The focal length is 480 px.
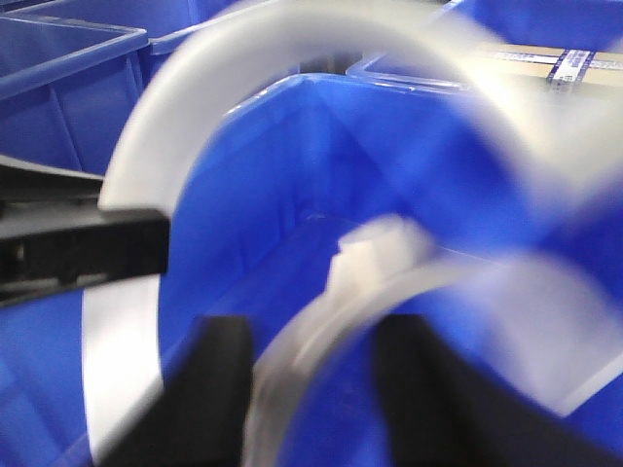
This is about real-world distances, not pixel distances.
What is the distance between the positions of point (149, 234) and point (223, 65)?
0.216 ft

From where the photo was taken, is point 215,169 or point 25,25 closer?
point 215,169

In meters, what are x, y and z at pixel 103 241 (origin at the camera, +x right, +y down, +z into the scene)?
(-0.052, 0.006, 0.121)

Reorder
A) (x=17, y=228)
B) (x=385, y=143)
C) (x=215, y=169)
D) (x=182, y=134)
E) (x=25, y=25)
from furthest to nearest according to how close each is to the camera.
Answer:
(x=25, y=25) → (x=385, y=143) → (x=215, y=169) → (x=182, y=134) → (x=17, y=228)

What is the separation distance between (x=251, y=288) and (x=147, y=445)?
369 millimetres

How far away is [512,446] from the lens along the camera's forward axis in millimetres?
65

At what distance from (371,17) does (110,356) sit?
0.546 feet

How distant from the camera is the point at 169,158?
17.6 centimetres

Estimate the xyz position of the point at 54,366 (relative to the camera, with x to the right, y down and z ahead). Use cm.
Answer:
(-14.9, 8.6, 28.5)

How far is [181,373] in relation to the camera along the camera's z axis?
87 mm

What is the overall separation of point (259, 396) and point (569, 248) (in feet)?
1.236

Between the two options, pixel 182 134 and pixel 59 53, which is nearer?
pixel 182 134

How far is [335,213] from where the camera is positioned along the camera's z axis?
1.670 feet

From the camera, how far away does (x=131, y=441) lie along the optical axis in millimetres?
69

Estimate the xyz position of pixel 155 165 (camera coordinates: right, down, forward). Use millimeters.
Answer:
(-54, -18, 168)

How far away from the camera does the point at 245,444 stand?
8.5cm

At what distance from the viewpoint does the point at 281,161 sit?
440 mm

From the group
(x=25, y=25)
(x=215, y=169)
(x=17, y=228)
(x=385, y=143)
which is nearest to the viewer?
(x=17, y=228)

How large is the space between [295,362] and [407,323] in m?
0.042

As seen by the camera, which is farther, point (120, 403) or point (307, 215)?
point (307, 215)

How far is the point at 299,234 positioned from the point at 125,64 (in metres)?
0.258

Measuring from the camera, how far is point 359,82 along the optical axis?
430 mm

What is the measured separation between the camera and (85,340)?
0.194 metres
